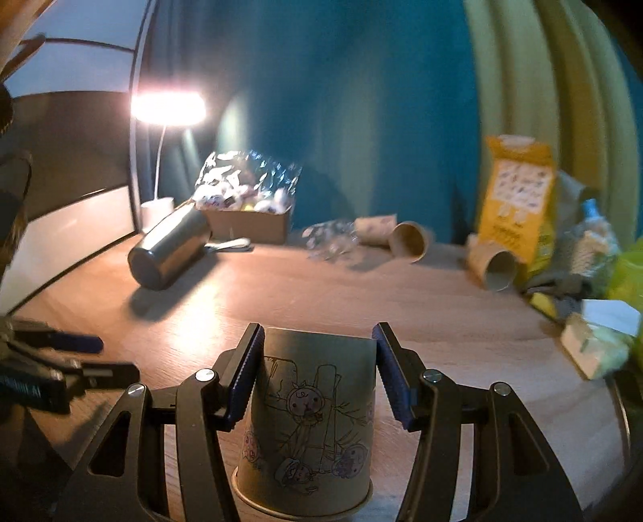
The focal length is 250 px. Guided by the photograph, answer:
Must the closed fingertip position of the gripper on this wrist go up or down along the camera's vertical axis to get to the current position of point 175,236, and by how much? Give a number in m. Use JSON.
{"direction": "up", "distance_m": 0.076}

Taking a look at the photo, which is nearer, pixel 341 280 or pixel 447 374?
pixel 447 374

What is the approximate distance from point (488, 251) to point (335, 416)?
38.6cm

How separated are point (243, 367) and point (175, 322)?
21.3cm

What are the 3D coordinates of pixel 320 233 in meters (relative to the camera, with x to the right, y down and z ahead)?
(0.004, -0.054, 0.438)

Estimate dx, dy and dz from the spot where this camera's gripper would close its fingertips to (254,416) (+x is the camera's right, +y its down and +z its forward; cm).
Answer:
(-2.8, 2.8, -4.1)

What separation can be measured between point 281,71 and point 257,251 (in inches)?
15.91

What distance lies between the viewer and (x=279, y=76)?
42.8 cm

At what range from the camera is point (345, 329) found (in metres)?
0.262

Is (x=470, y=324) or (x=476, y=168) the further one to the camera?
(x=476, y=168)

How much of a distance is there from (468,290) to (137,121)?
79.6 cm

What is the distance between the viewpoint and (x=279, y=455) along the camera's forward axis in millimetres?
75

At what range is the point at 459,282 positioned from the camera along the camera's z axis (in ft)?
1.200

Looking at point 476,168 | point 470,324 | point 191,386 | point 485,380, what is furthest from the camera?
point 476,168

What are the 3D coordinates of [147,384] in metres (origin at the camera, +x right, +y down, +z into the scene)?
(-0.153, 0.108, 0.162)

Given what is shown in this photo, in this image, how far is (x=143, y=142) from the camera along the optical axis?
47.4 cm

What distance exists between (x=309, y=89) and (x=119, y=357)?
1.878 ft

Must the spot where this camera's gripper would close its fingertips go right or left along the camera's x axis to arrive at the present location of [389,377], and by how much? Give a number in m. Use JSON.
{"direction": "right", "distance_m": 0.027}

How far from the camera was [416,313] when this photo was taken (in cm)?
28.9

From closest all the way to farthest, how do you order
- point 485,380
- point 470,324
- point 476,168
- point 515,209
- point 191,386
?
point 191,386 → point 485,380 → point 470,324 → point 515,209 → point 476,168

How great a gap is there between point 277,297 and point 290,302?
0.021 meters

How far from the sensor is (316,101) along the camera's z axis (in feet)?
1.492

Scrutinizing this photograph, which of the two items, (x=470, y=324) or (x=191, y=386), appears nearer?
(x=191, y=386)

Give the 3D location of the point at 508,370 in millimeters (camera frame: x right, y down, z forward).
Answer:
(201, 113, 187)

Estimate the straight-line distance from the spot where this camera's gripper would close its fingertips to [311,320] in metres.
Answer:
0.147

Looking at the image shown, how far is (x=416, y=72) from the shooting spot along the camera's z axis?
1.272ft

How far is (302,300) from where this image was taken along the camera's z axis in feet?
1.018
